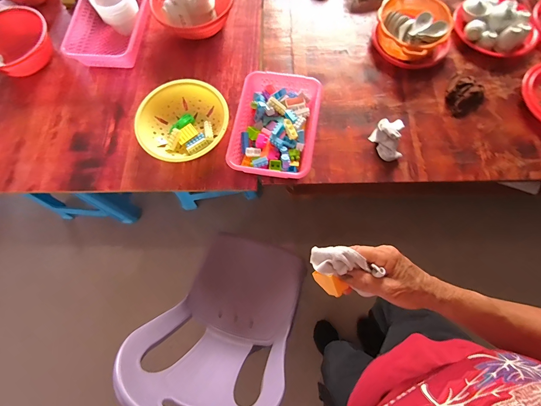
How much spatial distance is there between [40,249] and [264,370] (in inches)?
52.12

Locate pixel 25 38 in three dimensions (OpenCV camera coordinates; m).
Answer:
(-0.810, -0.545, 0.986)

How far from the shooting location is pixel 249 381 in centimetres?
66.6

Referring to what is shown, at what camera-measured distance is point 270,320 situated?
880 mm

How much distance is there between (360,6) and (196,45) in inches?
22.53

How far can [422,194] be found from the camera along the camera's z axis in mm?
1451

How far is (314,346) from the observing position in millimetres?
1116

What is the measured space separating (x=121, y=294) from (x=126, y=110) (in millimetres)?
1125

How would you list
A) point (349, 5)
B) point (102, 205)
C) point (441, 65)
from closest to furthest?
point (441, 65) < point (349, 5) < point (102, 205)

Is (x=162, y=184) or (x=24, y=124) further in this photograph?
(x=24, y=124)

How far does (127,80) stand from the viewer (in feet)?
3.067

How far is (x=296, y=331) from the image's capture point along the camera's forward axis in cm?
113.8

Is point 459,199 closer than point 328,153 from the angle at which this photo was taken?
No

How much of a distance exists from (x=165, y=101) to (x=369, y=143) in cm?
60.2

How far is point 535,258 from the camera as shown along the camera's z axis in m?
1.448

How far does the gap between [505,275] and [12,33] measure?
93.19 inches

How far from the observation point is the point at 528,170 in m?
0.773

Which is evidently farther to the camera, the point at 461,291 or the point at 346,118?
the point at 346,118

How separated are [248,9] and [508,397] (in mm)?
1130

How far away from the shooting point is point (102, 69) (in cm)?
94.4

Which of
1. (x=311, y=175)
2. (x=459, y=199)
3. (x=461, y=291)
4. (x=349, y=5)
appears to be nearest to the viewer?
(x=461, y=291)

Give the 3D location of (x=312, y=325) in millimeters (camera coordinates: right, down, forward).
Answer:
(167, 482, 1149)

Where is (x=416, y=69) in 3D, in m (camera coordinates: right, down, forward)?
(0.447, -0.406, 0.862)
